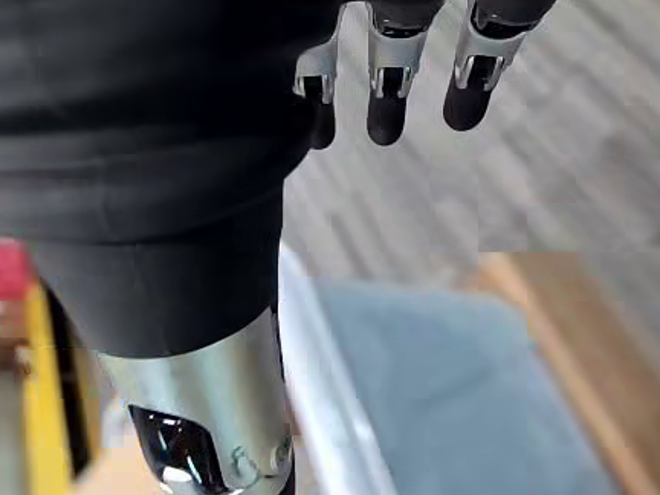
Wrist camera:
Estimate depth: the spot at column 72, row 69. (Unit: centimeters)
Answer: The distance between the lens and the spot at column 72, row 69 is 4.4 centimeters.
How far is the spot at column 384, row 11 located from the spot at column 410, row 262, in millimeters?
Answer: Between the spot at column 384, row 11 and the spot at column 410, row 262, the distance is 706 millimeters.
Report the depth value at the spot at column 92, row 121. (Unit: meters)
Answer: From the lens, the spot at column 92, row 121 is about 0.047 meters away.
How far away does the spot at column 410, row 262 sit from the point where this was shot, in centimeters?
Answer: The spot at column 410, row 262 is at a depth of 81.8 centimeters.
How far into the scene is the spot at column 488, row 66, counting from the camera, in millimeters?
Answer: From where the picture was taken, the spot at column 488, row 66 is about 144 millimeters away.
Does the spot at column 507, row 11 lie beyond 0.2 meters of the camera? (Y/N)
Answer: N
